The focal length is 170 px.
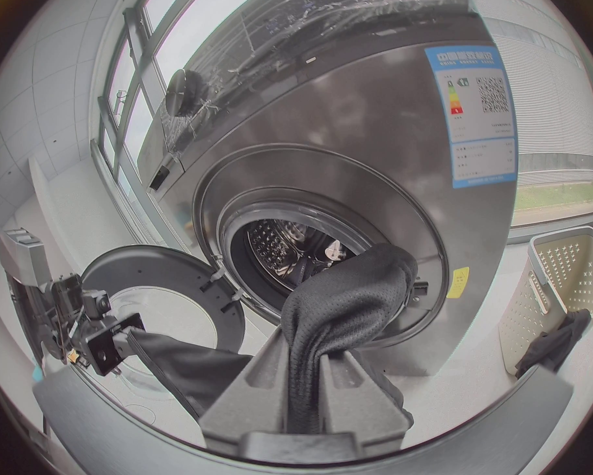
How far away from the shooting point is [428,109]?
0.270 ft

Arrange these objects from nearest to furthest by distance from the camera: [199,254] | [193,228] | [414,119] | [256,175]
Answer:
1. [414,119]
2. [256,175]
3. [193,228]
4. [199,254]

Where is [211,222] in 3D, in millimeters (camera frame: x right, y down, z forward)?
(-153, -27, 287)

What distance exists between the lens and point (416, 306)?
0.205 m

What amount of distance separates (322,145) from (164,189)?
32.8 cm

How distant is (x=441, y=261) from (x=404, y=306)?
0.102 m

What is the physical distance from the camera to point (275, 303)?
16.18 inches

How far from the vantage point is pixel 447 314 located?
182 millimetres

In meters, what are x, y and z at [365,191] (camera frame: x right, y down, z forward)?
(0.065, -0.043, 0.149)

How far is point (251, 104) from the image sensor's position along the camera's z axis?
0.129 meters

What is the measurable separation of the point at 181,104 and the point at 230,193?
135 mm

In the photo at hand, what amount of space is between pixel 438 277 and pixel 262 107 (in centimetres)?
26.2

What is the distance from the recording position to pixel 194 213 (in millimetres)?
289

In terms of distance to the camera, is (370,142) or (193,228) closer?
(370,142)

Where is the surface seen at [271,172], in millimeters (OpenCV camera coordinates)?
(-27, -71, 177)

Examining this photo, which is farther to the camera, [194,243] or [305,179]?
[194,243]

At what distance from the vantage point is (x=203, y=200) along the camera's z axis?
0.840 ft

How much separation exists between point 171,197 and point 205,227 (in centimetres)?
9.8

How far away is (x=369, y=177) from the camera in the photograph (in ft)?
0.449

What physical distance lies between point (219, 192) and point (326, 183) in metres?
0.159

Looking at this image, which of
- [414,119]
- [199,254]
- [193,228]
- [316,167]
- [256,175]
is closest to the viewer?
[414,119]

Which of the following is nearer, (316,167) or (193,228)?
(316,167)

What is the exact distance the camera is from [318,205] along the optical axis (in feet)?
0.599
